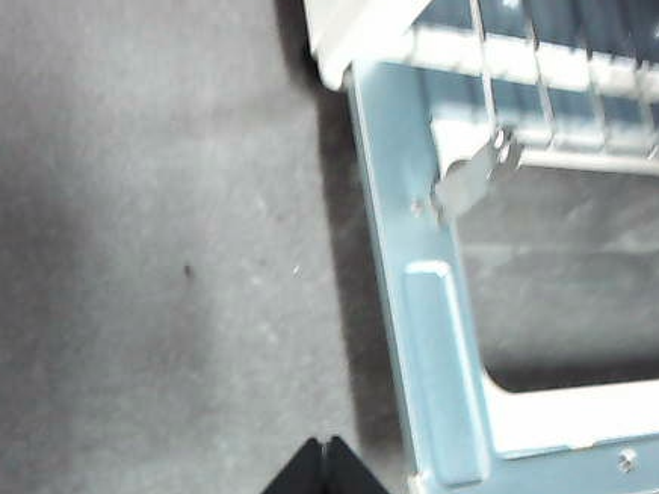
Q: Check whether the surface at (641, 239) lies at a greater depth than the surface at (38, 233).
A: yep
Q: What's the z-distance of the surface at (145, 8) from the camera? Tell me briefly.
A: Its depth is about 0.269 metres.
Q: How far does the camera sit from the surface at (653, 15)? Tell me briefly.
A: Depth: 0.374 metres.
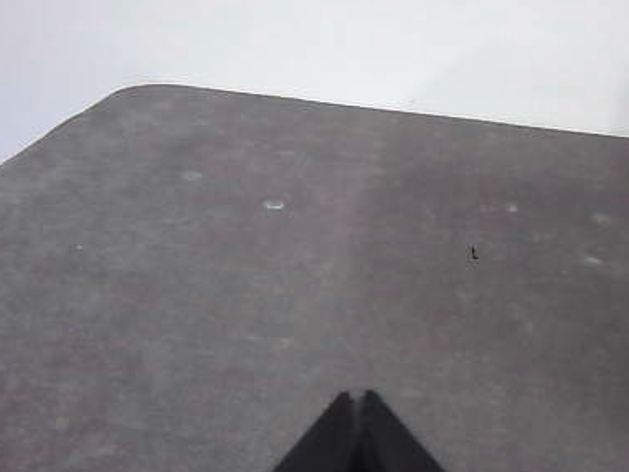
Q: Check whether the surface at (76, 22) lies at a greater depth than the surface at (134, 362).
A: yep
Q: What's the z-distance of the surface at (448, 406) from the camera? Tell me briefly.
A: Its depth is about 0.345 metres.
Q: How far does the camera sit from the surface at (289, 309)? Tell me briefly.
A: Depth: 0.411 metres.
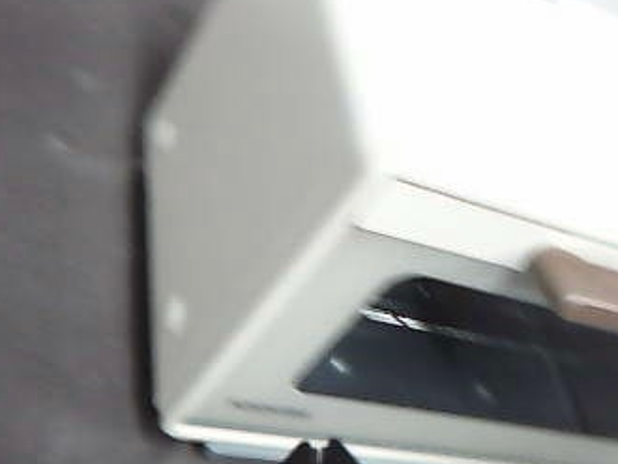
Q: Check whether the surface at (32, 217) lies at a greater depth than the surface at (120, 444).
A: yep
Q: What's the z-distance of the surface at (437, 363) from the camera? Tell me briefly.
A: Its depth is about 0.503 metres.
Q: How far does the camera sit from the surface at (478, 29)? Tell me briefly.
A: Depth: 0.365 metres.
